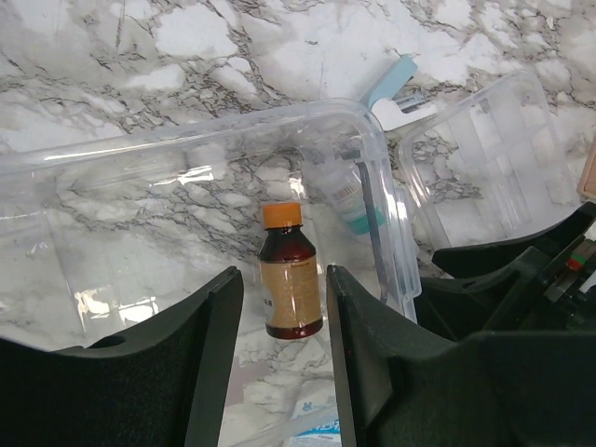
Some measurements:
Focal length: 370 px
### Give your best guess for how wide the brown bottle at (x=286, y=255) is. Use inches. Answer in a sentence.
The span of the brown bottle at (x=286, y=255) from edge to edge is 1.6 inches.

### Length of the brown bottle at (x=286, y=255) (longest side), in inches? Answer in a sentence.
The length of the brown bottle at (x=286, y=255) is about 3.9 inches.

